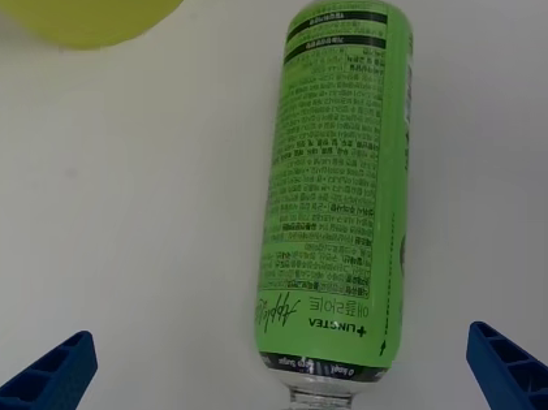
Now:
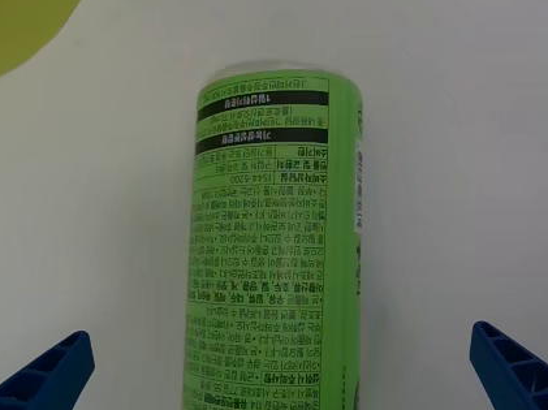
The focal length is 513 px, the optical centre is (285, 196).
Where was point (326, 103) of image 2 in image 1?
[385, 22]
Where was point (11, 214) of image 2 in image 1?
[126, 139]
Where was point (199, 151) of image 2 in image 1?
[288, 60]
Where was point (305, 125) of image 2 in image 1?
[369, 34]
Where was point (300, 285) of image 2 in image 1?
[361, 143]
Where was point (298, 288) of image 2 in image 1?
[360, 145]
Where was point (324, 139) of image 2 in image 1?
[383, 46]
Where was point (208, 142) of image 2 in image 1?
[296, 51]
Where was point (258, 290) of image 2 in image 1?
[329, 145]
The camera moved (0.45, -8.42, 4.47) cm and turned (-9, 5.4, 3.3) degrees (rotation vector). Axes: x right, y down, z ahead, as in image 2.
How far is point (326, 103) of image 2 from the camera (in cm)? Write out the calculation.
Same point in image 1: (385, 22)
Lens distortion: small
Without the rotation = (385, 22) rotated by (9, -5.4, -3.3) degrees = (328, -75)
Shift in y = -75 - 103 = -178 px
Pixels from centre = -75 - 196 = -271 px
Depth = (focal length * move down - pixels from centre * move ahead) / shift = (513 * (-8.42) - (-271) * 4.47) / (-178) = (-4319.46 - (-1211.37)) / (-178) = -3108.09 / (-178) = 17.5 cm
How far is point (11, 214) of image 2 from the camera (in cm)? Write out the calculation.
Same point in image 1: (126, 139)
Lens distortion: small
Without the rotation = (126, 139) rotated by (9, -5.4, -3.3) degrees = (60, 63)
Shift in y = 63 - 214 = -151 px
Pixels from centre = 63 - 196 = -133 px
Depth = (focal length * move down - pixels from centre * move ahead) / shift = (513 * (-8.42) - (-133) * 4.47) / (-151) = (-4319.46 - (-594.51)) / (-151) = -3724.95 / (-151) = 24.7 cm
